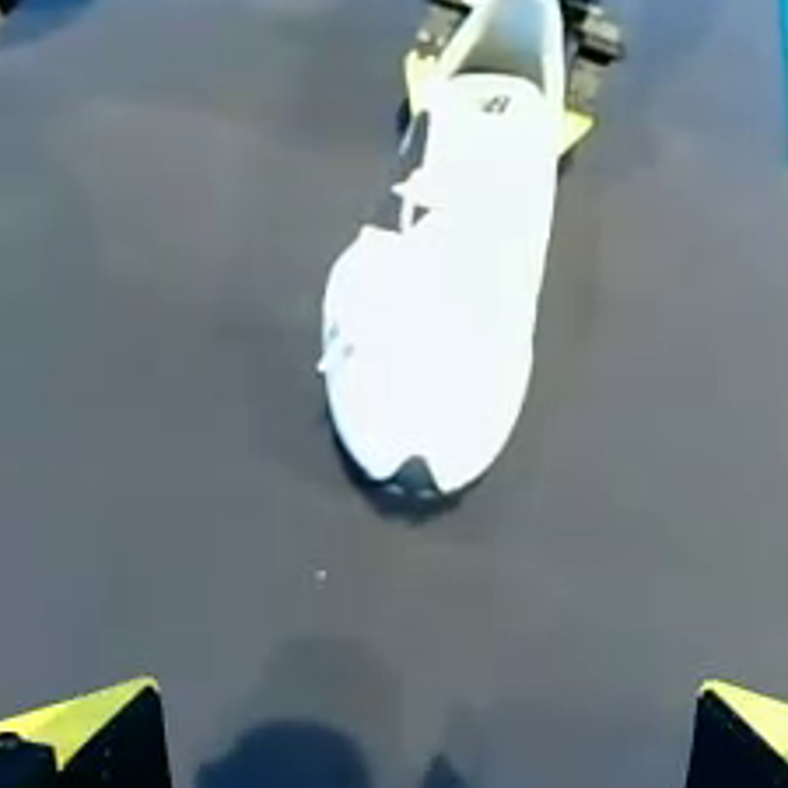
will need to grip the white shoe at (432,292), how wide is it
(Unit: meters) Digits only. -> 0.088
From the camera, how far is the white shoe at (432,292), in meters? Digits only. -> 0.331
